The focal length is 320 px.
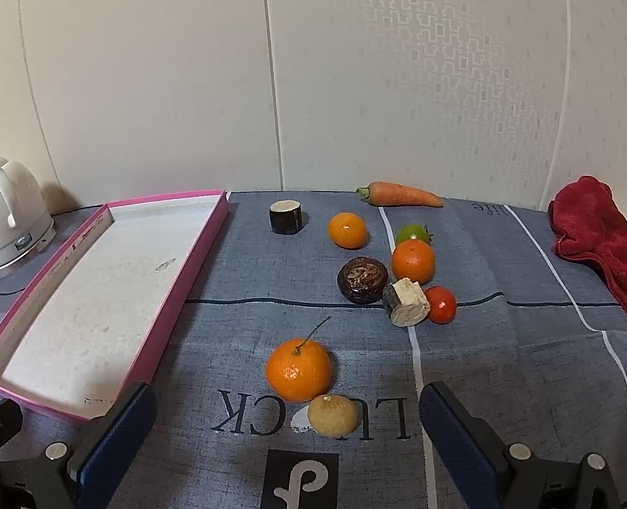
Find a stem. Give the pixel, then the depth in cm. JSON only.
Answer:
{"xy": [297, 351], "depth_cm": 17.9}

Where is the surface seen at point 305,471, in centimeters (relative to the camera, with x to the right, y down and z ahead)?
(-0.2, 11.9, 14.7)

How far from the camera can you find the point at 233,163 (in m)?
0.406

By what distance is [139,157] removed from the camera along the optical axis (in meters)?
0.398

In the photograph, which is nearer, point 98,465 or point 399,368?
point 98,465

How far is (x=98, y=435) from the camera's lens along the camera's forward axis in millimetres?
59

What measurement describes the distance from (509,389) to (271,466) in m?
0.168

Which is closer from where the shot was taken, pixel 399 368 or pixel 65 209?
pixel 399 368

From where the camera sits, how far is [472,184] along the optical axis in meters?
0.398

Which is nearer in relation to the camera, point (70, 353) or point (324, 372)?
point (324, 372)

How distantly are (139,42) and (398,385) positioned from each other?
1.534 ft

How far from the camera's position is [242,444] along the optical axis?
16.0 cm

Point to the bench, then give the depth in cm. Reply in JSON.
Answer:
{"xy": [528, 372], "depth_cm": 18.8}

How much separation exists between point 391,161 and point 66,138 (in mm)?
491

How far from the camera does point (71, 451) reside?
51 mm

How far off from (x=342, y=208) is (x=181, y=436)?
0.991ft

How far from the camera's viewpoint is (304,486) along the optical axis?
0.140 meters

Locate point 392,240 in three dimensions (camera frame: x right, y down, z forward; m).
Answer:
(0.083, -0.015, 0.326)

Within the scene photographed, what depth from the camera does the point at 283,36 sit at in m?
0.307
